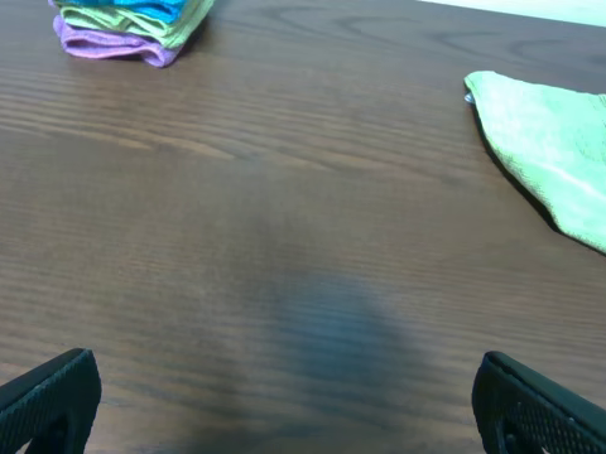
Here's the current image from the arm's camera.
[request] At what distance from the camera does point (527, 303) appear, in centimeters?
[reply] 26 centimetres.
[request] For this image, determine the depth of point (494, 189). Use centimeters.
[reply] 32 centimetres.
[request] Judging from the image, how far is point (527, 303) from point (196, 280), in centimeters?
[reply] 20 centimetres.
[request] How far is point (196, 280) from where the picture was taken, in centimeters?
[reply] 24 centimetres.
[request] Farther one, point (280, 266) or point (66, 368)?
[reply] Point (280, 266).
[request] Next: depth of point (547, 184) minus depth of point (277, 207). Use centimeters.
[reply] 5 centimetres.
